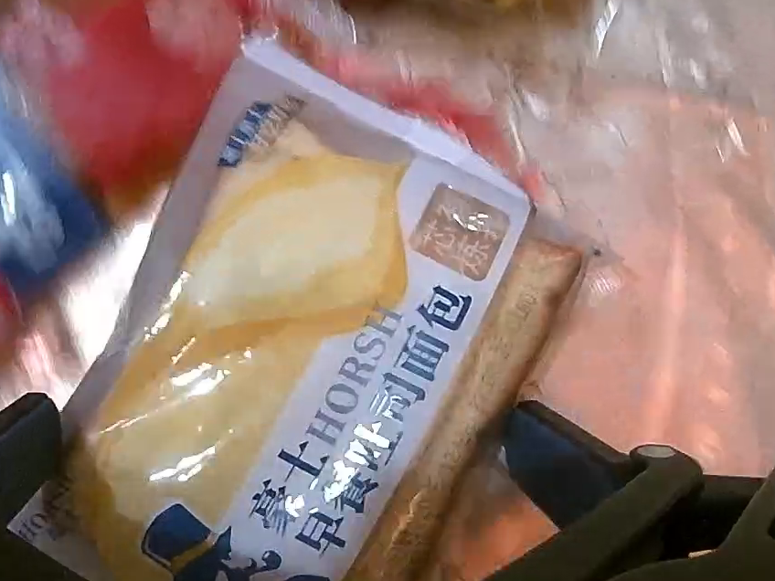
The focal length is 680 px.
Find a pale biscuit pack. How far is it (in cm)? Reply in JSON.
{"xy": [307, 366], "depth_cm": 12.7}
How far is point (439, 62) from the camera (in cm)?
17.2
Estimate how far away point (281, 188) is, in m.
0.139
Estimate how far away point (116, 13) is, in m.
0.163
